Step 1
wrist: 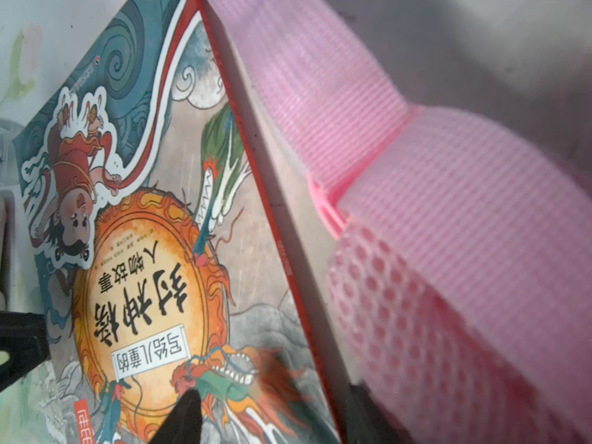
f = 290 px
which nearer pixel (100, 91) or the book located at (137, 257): the book located at (137, 257)
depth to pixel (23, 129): 0.216 m
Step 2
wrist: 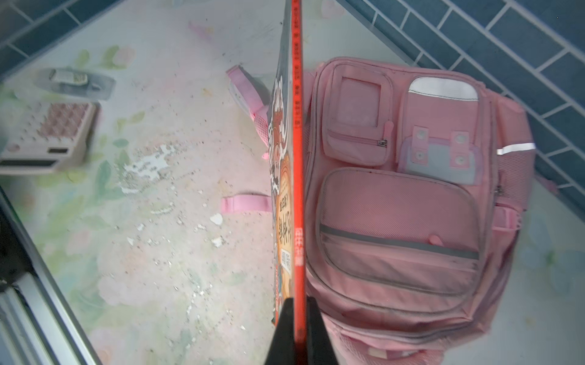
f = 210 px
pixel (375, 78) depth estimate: 0.336 m
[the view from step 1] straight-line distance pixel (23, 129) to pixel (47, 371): 0.176 m
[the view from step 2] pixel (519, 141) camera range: 0.311 m
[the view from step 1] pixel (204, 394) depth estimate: 0.119 m
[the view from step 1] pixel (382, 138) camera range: 0.079 m
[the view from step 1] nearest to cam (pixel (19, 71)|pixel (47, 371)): pixel (47, 371)
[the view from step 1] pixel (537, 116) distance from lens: 0.082 m
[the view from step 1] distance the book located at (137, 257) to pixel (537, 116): 0.159 m
